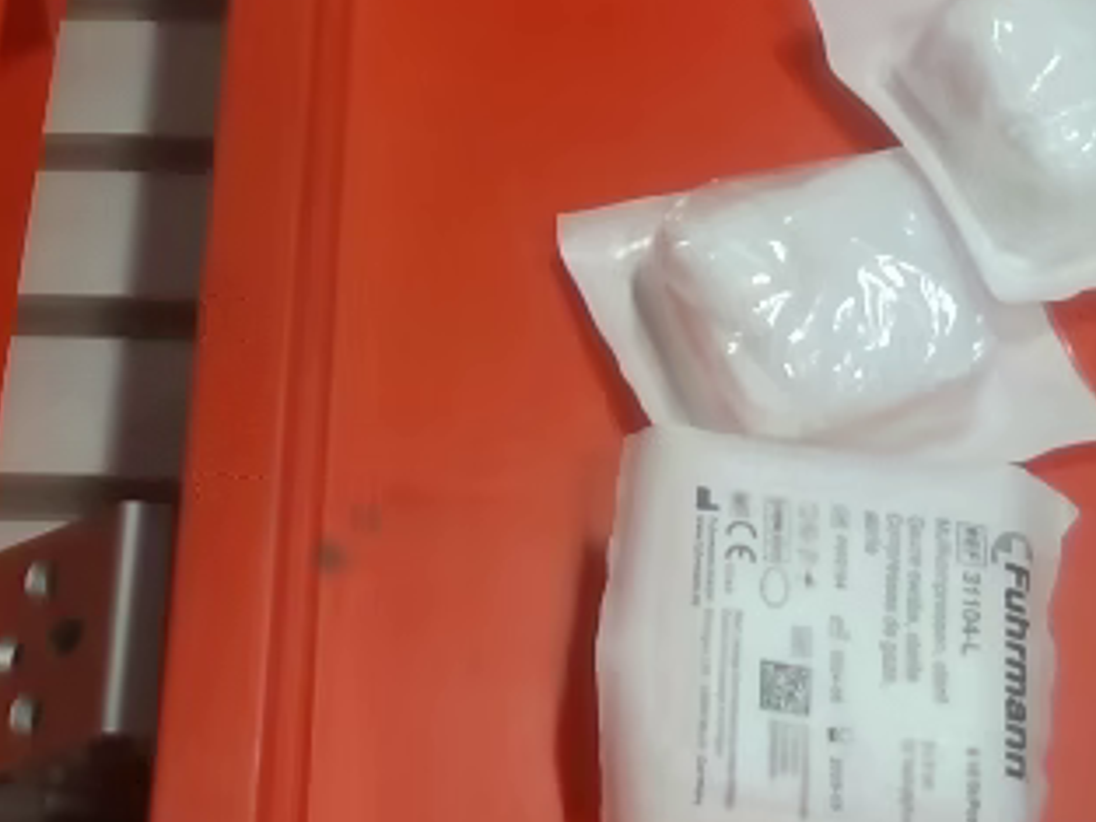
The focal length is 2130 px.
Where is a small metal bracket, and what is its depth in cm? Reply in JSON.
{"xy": [71, 606], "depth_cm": 36.1}
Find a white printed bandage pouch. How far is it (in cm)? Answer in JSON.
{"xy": [824, 652], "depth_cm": 35.4}
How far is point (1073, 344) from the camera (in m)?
0.42
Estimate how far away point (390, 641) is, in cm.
38.7
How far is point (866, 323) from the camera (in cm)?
38.7
